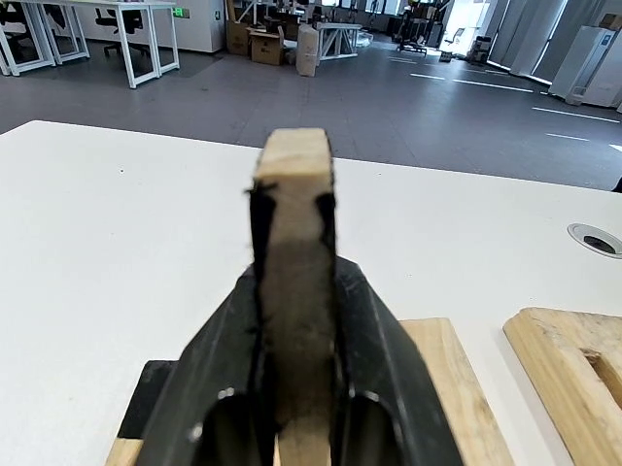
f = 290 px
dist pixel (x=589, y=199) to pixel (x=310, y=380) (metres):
0.51
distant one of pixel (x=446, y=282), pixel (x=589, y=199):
pixel (x=589, y=199)
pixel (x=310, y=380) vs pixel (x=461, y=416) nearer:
pixel (x=310, y=380)
